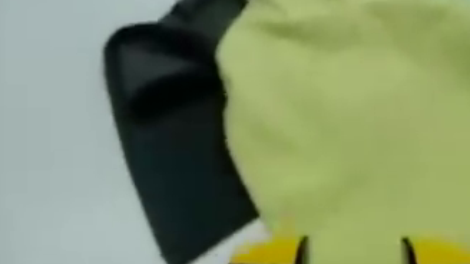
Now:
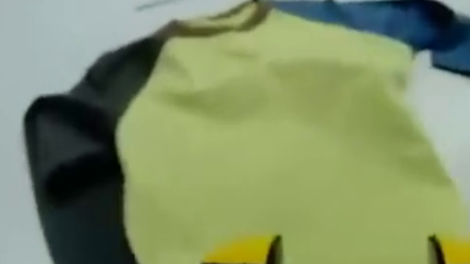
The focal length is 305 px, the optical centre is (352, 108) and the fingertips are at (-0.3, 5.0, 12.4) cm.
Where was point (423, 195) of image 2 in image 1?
out of view
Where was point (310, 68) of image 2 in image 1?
[396, 11]
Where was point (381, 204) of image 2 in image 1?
out of view
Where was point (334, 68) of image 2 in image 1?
[418, 13]
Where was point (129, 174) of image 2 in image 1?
[231, 89]
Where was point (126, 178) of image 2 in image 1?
[228, 93]
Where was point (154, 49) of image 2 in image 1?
out of view
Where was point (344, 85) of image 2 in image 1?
[428, 28]
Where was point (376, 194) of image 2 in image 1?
[466, 118]
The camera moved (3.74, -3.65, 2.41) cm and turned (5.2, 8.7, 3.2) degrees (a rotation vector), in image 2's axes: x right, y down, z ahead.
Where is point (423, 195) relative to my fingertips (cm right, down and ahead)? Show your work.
In image 1: out of view, so can't triangulate
Depth by eye ≈ 22.7 cm
Right of the camera ≈ 5.5 cm
Down from the camera ≈ 6.8 cm
From the fingertips = (right, down, depth) - fingertips = (5.5, 6.8, 22.7) - (-0.3, 5.0, 12.4) = (5.8, 1.8, 10.3) cm
Is that point where the fingertips would close? no
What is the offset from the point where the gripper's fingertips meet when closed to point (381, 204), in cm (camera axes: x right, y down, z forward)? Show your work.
In image 1: out of view, so can't triangulate
Depth by eye ≈ 21.4 cm
Right of the camera ≈ 2.1 cm
Down from the camera ≈ 6.9 cm
From the fingertips = (right, down, depth) - fingertips = (2.1, 6.9, 21.4) - (-0.3, 5.0, 12.4) = (2.4, 1.9, 9.0) cm
Is that point where the fingertips would close? no
